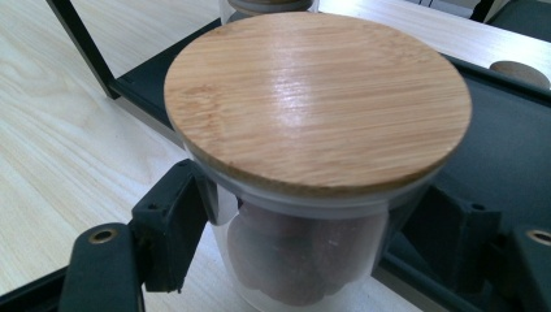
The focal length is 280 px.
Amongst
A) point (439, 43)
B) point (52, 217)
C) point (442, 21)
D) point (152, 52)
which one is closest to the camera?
point (52, 217)

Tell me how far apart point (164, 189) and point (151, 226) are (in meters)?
0.012

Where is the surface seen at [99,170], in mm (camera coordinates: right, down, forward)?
(-120, 10, 191)

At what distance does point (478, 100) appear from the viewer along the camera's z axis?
0.223m

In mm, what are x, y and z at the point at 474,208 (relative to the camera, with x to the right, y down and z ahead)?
(47, 12, 65)

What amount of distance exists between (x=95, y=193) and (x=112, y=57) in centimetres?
15.3

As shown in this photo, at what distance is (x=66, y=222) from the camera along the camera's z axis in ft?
0.553

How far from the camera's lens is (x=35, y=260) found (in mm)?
155

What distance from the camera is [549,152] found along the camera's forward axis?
0.193 meters

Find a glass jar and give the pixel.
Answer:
(312, 260)

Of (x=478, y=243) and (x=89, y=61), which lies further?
(x=89, y=61)

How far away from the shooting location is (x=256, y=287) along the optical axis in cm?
8.5

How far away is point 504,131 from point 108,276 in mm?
253

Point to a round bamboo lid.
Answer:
(319, 98)

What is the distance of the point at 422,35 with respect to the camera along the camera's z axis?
0.308m

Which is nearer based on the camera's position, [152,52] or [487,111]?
[487,111]

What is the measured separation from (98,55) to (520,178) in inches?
11.87

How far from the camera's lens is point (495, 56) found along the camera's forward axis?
28.6 centimetres

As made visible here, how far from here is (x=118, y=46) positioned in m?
0.281
